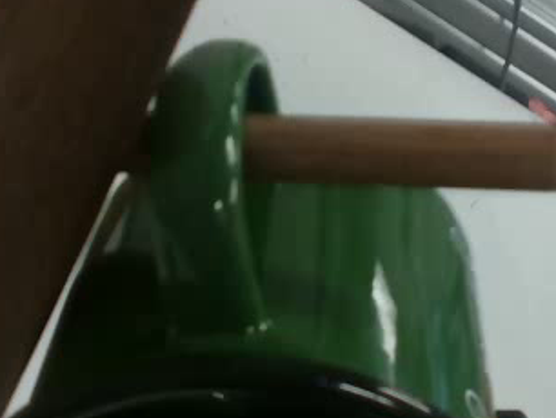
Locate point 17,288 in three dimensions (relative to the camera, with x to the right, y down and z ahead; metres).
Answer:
(-0.040, 0.012, 0.171)

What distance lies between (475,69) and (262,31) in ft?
0.969

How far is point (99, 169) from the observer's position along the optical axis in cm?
15.1

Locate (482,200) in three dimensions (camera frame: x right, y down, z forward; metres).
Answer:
(0.114, -0.005, 0.613)

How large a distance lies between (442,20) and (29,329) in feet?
2.366

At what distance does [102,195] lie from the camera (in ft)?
0.515

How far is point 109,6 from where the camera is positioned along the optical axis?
0.128 metres

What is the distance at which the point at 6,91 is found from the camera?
0.140 m

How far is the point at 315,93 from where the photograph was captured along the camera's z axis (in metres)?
0.613

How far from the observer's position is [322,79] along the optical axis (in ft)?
2.040

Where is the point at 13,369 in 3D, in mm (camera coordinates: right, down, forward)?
(-46, 28, 192)

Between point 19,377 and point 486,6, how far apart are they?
2.300 ft

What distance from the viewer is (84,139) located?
0.476ft

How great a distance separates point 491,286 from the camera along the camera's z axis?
22.69 inches

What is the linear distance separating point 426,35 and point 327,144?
2.477ft

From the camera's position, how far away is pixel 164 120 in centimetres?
14.7
